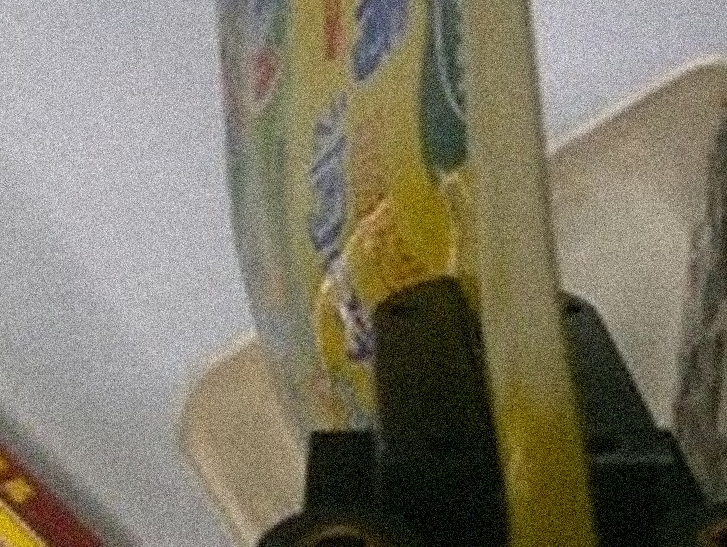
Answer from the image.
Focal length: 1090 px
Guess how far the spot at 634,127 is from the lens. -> ~371 mm.
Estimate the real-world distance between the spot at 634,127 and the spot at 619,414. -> ~297 mm.
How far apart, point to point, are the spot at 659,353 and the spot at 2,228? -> ~224 mm.
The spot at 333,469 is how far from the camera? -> ~91 mm.
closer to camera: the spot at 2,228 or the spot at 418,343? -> The spot at 418,343.
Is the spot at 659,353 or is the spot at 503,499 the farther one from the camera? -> The spot at 659,353.
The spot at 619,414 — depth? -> ~89 mm.
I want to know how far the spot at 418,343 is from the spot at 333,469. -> ~16 mm.
